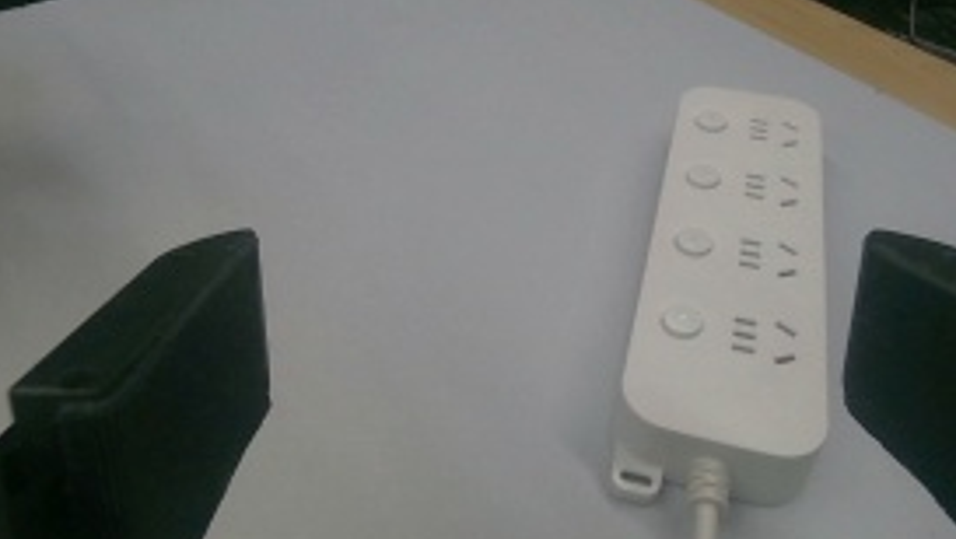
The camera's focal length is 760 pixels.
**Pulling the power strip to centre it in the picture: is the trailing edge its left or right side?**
right

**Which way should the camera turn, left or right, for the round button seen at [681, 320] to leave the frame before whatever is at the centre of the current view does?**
left

